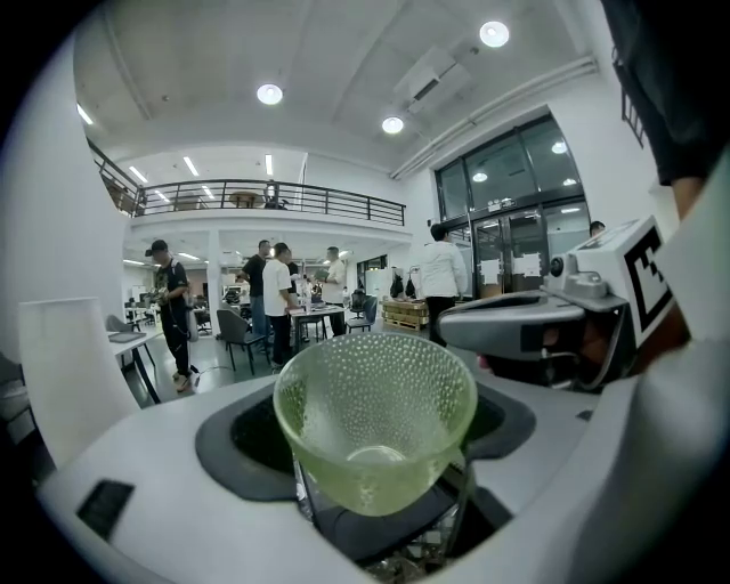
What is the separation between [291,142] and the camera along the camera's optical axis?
3.48 m

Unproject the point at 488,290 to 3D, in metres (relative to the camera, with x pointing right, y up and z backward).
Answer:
(2.782, 0.023, -3.465)

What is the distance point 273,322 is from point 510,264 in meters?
4.36

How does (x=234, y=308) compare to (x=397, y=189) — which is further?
(x=397, y=189)

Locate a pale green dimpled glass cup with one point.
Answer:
(375,416)

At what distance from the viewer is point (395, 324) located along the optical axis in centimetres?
415.8

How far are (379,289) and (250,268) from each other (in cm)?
456.5

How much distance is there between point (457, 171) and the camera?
3.85 metres

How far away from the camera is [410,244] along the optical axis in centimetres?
530.7

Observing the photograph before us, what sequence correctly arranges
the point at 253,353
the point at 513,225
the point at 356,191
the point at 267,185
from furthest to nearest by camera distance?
the point at 356,191
the point at 267,185
the point at 513,225
the point at 253,353

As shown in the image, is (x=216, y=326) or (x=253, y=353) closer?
(x=253, y=353)

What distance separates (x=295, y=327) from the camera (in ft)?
5.66

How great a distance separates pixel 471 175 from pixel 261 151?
6.10m

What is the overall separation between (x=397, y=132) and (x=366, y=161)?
4.046 feet

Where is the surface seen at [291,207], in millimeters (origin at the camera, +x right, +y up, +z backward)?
(-1983, 2216, -4041)

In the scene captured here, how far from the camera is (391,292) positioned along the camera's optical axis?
17.832ft

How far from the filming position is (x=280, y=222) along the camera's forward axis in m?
3.49

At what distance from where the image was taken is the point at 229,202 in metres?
3.23
